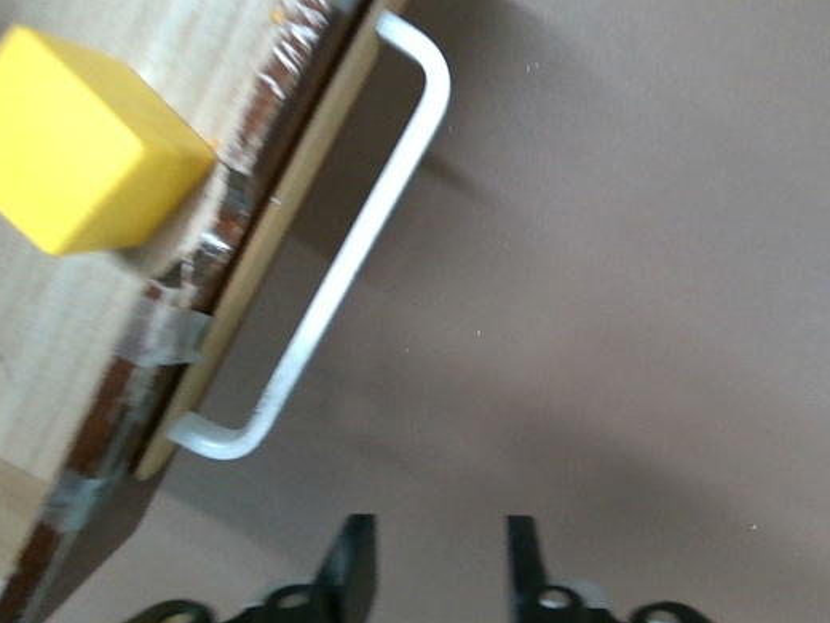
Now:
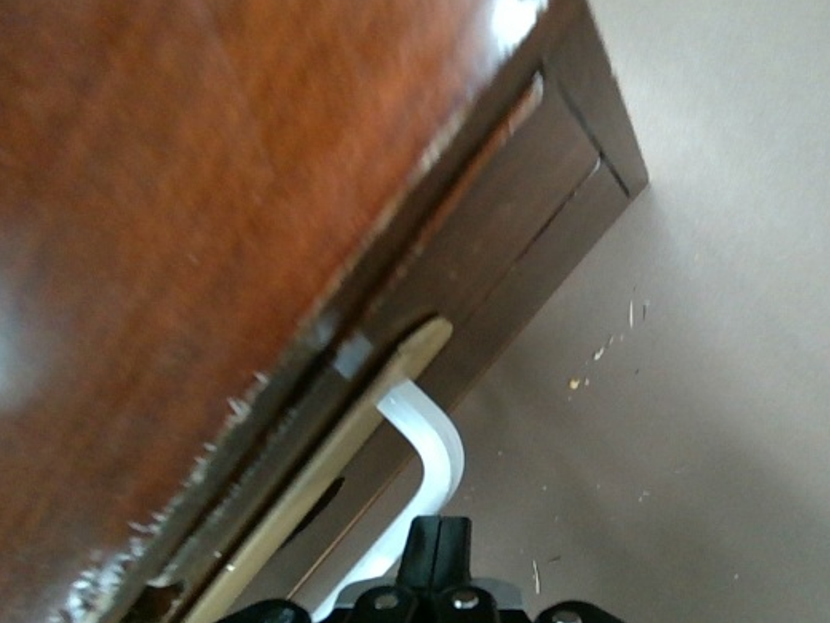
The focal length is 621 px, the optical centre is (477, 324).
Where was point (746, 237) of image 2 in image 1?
out of view
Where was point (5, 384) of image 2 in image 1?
out of view
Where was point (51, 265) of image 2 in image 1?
out of view
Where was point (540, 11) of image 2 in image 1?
out of view
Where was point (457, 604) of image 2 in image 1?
on the gripper
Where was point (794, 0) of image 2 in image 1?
out of view
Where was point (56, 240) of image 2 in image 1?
out of view
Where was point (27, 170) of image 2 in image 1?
out of view
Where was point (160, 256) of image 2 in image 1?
out of view
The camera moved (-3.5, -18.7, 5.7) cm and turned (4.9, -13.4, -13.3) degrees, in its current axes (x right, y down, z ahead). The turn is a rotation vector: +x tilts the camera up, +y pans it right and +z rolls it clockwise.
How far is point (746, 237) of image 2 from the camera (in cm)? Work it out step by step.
Same point in image 1: out of view, so can't triangulate
Depth by eye ≈ 27.3 cm
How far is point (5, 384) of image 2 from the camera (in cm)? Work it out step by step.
Same point in image 1: out of view, so can't triangulate
Depth by eye ≈ 12.7 cm
